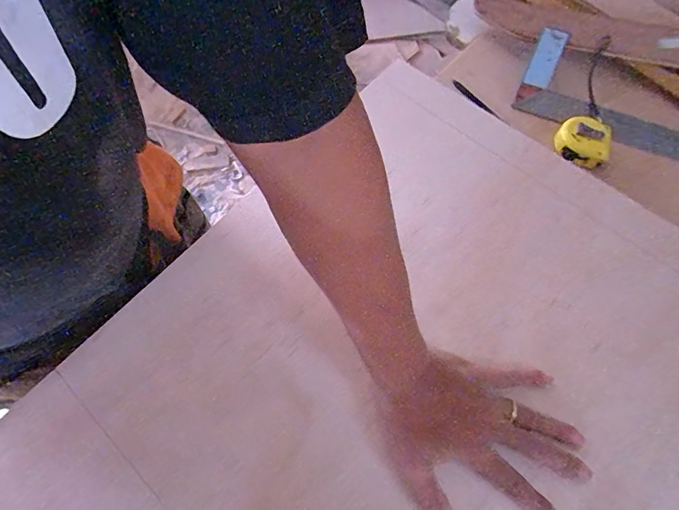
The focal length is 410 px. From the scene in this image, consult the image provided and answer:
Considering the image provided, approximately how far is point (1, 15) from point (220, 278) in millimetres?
315

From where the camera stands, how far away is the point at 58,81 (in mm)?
182

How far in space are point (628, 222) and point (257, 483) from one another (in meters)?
0.490

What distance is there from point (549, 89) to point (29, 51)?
0.606m

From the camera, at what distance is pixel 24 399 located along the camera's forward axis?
0.393m

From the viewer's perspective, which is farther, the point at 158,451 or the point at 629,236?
the point at 629,236

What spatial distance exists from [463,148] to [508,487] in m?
0.377

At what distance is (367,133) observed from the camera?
261mm

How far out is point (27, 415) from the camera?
0.388m

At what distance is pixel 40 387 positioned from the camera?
0.395 meters

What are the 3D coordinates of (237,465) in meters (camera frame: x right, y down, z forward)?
(-0.100, 0.205, 0.392)

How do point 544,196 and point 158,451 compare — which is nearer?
point 158,451

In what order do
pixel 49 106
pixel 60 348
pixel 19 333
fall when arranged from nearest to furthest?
pixel 49 106 → pixel 19 333 → pixel 60 348

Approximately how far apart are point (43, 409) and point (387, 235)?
1.233 ft

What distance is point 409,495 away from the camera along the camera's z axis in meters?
0.377

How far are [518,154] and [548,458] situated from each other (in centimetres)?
33.5

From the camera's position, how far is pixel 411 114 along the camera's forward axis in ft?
1.819

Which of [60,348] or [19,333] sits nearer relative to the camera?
[19,333]

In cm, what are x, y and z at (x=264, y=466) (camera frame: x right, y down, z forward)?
(-7.4, 20.6, 39.5)

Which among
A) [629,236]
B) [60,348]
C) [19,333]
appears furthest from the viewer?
[629,236]

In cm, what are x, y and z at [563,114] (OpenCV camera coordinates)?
(32.2, -20.3, 59.8)

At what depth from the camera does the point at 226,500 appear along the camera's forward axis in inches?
14.85

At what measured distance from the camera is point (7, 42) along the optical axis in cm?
15.4
